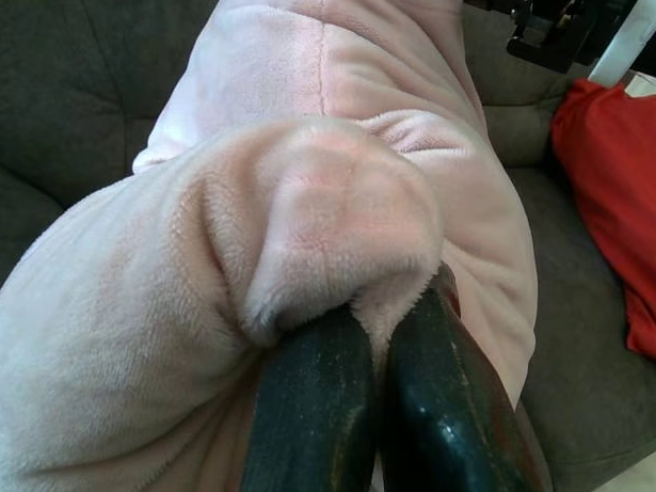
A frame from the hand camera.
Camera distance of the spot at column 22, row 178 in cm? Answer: about 46.5 cm
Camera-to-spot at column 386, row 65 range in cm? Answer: about 14.4 cm
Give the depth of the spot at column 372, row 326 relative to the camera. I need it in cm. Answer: about 6.3 cm
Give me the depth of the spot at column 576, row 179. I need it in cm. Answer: about 77.0 cm
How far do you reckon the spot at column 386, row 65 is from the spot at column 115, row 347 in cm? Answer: about 12.1 cm
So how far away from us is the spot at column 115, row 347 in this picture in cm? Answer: about 6.5 cm
